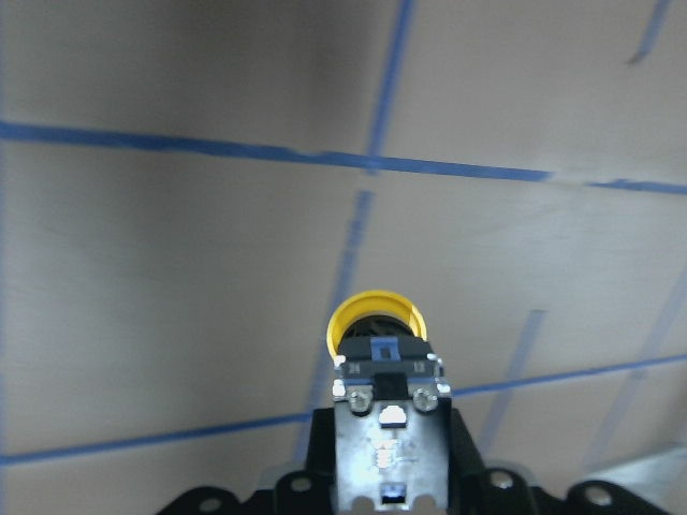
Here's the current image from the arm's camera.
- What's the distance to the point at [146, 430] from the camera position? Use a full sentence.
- The depth at the point at [146, 430] is 429 mm.
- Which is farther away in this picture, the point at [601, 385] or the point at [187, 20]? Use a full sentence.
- In this photo, of the point at [601, 385] and the point at [187, 20], the more distant one is the point at [601, 385].
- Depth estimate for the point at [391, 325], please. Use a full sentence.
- Along the camera's viewing axis, the point at [391, 325] is 182 mm out.
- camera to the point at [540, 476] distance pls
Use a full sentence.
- The depth of the point at [540, 476] is 702 mm.
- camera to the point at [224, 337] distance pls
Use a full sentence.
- The distance from the camera to the point at [224, 337] is 421 mm.
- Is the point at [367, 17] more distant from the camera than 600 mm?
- No
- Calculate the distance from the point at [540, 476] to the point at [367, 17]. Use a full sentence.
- Between the point at [540, 476] and the point at [367, 17], the distance is 650 mm.
